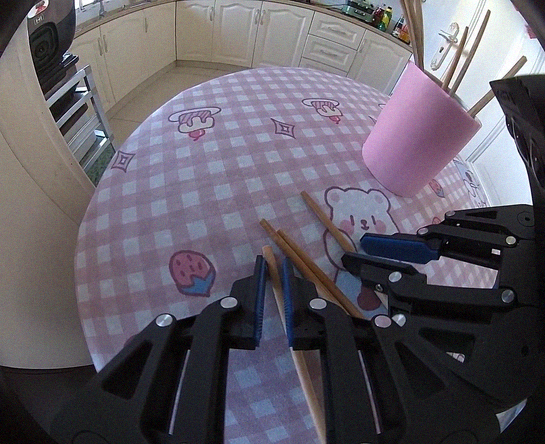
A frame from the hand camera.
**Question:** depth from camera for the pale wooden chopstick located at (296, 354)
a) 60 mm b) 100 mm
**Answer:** b)

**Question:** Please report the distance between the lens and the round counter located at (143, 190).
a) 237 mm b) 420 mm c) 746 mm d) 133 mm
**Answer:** d)

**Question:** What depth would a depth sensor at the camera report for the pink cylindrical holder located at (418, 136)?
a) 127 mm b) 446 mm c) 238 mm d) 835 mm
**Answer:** a)

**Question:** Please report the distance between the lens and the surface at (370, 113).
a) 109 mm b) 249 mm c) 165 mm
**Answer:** b)

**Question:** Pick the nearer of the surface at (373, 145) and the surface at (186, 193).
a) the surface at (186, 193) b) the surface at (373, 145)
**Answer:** a)

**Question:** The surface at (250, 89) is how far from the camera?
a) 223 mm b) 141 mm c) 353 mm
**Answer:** a)

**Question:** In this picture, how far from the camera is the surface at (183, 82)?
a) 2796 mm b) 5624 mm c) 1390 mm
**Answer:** c)

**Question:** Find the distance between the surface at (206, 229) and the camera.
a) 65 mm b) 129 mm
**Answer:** b)

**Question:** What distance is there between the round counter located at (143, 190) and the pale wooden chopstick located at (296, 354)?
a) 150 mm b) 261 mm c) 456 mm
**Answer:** a)

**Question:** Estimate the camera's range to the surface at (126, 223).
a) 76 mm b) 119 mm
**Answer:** b)

